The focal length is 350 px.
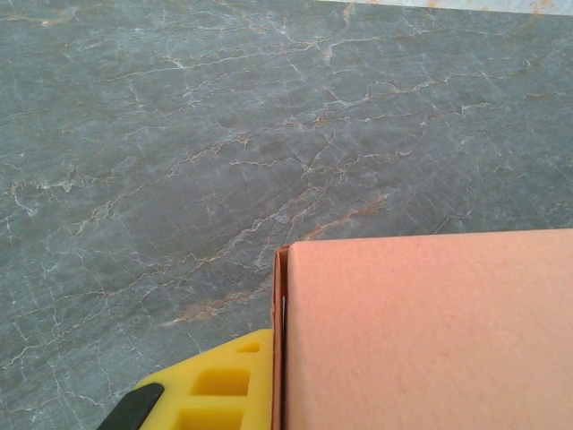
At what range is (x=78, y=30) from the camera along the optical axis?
0.30m

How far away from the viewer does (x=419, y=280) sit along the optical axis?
6.1cm

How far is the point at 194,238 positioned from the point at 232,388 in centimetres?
16.6

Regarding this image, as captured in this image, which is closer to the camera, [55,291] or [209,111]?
[55,291]

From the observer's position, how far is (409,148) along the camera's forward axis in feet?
0.97

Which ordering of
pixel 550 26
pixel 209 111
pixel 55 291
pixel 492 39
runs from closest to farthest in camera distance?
pixel 55 291, pixel 209 111, pixel 492 39, pixel 550 26

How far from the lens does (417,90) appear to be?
0.33 metres

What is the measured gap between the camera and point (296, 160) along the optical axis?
10.69 inches

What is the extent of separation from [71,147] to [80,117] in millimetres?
27

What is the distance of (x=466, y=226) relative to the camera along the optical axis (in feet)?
0.88

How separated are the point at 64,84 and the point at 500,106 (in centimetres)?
38.8

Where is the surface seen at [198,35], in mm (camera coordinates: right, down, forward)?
(-76, -164, 318)

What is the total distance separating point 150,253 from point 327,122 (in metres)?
0.17

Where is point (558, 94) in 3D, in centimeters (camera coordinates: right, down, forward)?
(28.7, -12.6, 36.3)

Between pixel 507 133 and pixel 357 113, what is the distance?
14.5cm

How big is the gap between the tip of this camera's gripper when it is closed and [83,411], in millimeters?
149

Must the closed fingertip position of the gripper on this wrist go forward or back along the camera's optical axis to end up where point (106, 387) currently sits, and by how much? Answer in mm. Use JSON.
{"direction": "forward", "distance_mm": 92}

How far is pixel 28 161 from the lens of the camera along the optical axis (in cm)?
23.6

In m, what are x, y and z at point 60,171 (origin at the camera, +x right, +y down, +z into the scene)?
(-0.150, -0.030, 0.237)

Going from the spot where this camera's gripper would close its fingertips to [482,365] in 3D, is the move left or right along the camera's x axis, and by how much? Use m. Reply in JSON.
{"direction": "right", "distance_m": 0.028}

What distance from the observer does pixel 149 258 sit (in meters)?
0.22

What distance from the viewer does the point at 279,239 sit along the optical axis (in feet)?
0.79

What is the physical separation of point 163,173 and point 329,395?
22.5cm

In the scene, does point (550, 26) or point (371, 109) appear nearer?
point (371, 109)

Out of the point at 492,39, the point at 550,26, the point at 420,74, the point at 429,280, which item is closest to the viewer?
the point at 429,280

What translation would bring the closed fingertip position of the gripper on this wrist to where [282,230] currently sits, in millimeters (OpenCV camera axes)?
(-1, -24, 149)

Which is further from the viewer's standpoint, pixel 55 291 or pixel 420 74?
pixel 420 74
